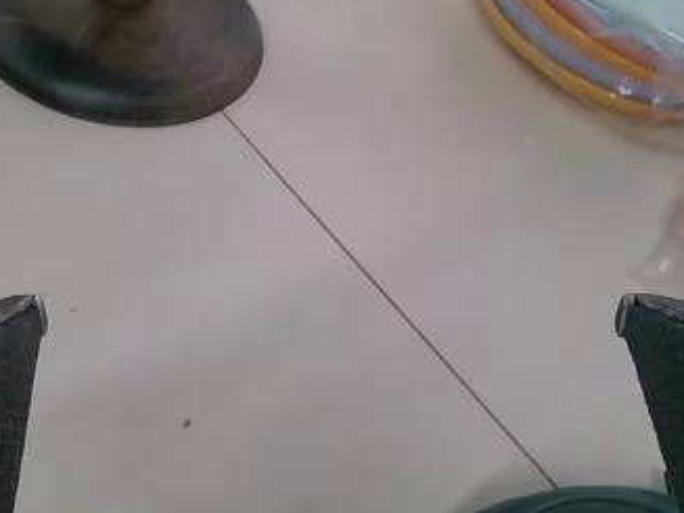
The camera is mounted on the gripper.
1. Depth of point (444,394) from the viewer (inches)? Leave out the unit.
15.0
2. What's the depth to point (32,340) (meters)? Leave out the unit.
0.093
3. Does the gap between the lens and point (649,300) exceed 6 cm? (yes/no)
yes
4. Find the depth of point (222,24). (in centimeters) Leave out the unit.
46.4
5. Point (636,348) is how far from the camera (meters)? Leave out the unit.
0.106
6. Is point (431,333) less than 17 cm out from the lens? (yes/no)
no
